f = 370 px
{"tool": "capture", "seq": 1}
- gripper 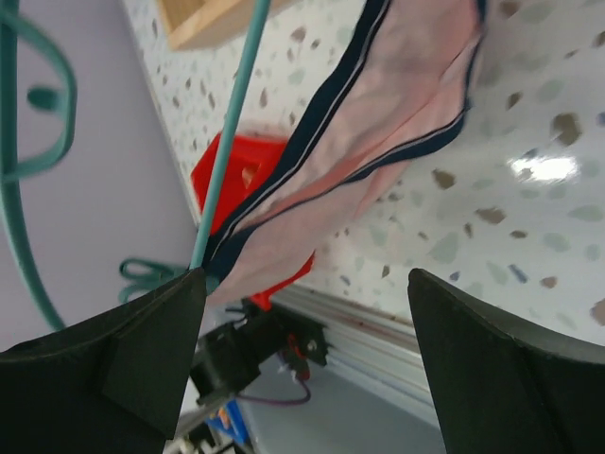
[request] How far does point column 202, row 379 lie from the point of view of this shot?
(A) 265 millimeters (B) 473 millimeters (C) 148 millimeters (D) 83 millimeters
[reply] (B)
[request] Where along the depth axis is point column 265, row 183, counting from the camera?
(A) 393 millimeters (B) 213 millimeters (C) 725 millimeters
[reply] (B)
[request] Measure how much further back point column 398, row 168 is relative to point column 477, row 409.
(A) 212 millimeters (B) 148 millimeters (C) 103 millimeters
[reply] (A)
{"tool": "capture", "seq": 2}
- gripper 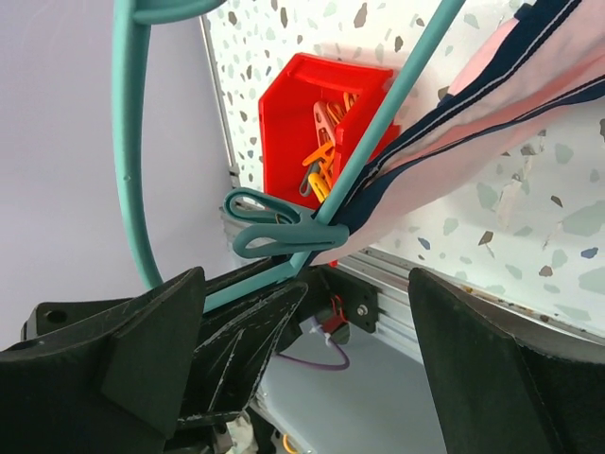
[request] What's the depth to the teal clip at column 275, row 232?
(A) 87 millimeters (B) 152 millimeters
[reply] (B)
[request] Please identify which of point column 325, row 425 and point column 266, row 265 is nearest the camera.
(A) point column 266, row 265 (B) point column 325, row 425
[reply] (A)
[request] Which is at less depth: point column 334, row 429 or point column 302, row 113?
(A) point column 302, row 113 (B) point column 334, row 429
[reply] (A)
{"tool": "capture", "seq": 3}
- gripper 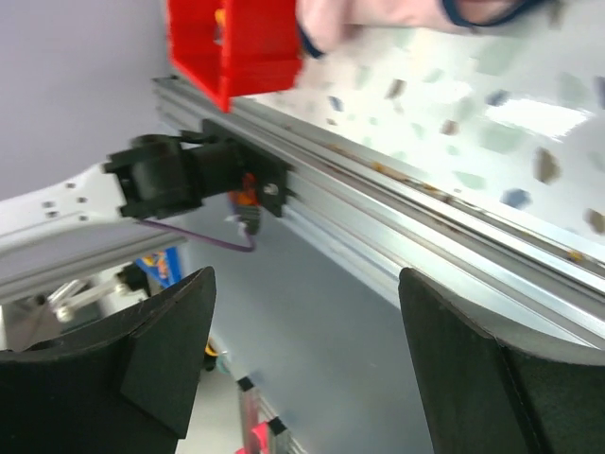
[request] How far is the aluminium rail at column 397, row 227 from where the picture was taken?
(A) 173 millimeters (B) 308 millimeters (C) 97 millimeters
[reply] (B)
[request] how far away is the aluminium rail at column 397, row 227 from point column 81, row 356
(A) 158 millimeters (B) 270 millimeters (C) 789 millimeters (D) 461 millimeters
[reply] (B)
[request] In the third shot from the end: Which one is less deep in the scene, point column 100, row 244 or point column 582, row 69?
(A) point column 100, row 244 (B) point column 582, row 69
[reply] (B)
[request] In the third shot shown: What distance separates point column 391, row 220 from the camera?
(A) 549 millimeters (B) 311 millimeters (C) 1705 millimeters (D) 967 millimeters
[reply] (B)
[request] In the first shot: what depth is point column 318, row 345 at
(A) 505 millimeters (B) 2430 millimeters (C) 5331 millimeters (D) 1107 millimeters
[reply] (A)
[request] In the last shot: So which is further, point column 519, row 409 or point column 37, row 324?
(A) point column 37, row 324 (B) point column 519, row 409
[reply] (A)
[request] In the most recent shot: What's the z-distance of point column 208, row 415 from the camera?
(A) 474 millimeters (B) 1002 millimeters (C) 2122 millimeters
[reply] (C)
